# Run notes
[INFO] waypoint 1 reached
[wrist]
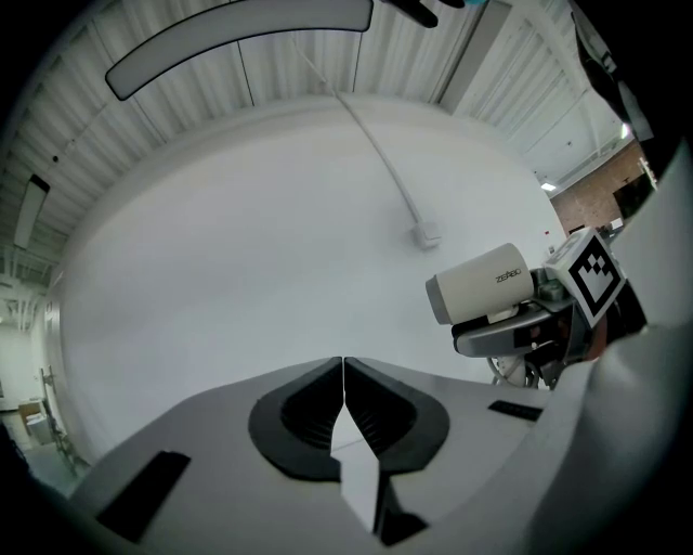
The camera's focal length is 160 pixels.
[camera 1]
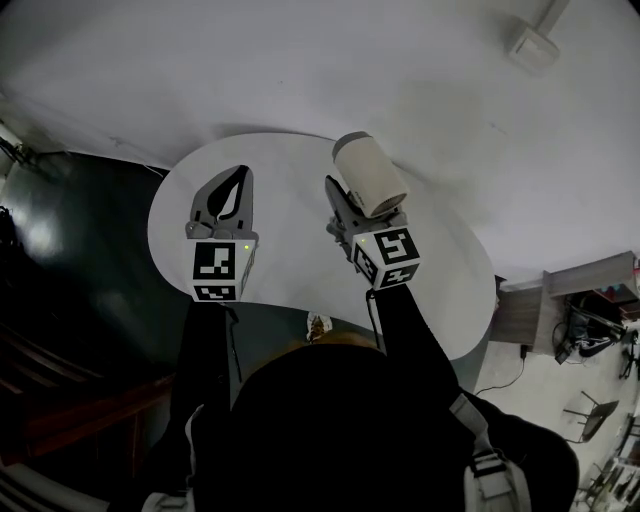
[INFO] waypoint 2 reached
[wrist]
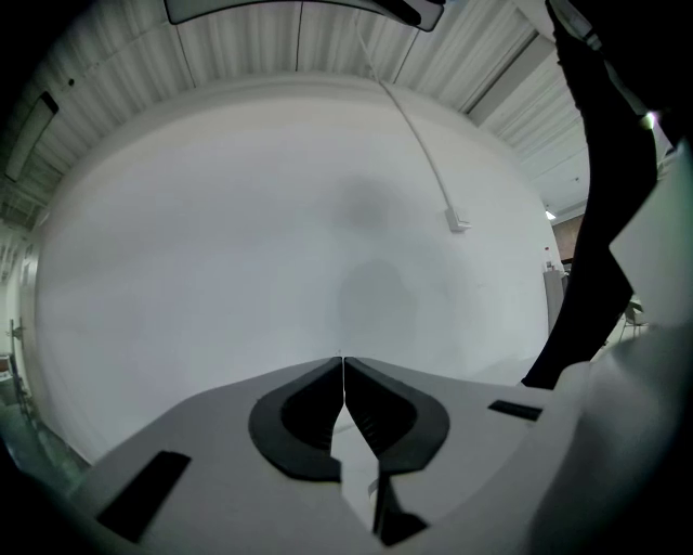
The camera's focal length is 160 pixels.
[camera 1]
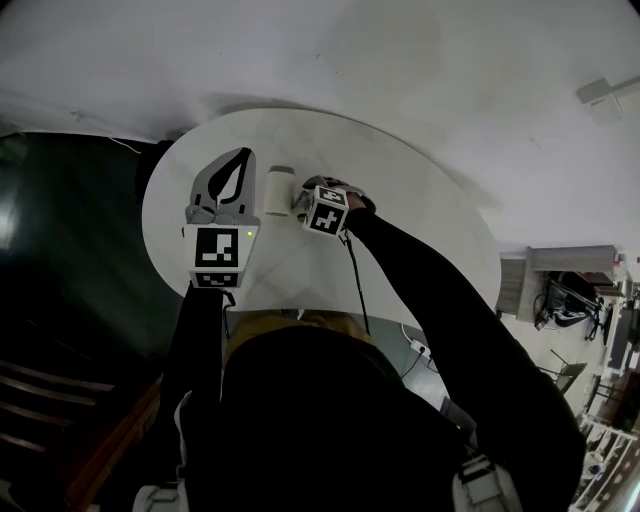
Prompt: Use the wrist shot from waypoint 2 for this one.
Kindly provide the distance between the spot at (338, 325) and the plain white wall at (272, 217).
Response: The distance from the spot at (338, 325) to the plain white wall at (272, 217) is 33.1 cm.

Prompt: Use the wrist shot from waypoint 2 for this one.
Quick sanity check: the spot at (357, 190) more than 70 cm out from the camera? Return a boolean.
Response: False

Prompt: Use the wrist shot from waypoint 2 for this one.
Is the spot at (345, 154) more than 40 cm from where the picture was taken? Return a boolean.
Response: True

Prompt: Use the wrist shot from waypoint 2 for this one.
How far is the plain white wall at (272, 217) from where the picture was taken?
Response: Measured from the camera, the plain white wall at (272, 217) is 40.1 cm away.

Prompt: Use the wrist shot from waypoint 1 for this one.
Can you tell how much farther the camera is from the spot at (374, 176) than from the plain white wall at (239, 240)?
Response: From the viewpoint, the spot at (374, 176) is farther than the plain white wall at (239, 240) by approximately 8.8 cm.

